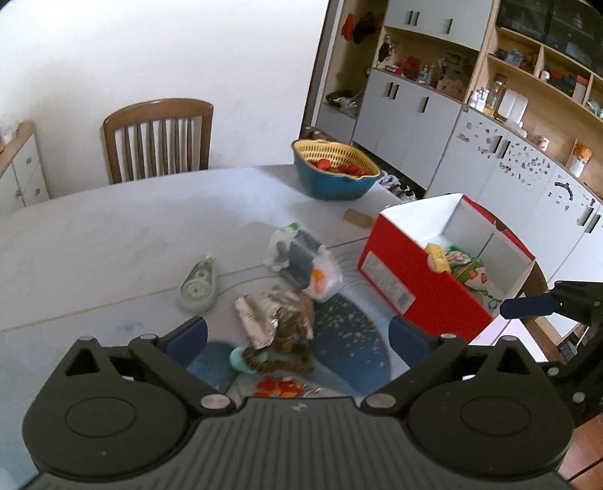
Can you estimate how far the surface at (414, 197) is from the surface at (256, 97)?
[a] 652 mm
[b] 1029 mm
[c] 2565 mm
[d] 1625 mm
d
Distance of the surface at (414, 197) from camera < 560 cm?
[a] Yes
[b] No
a
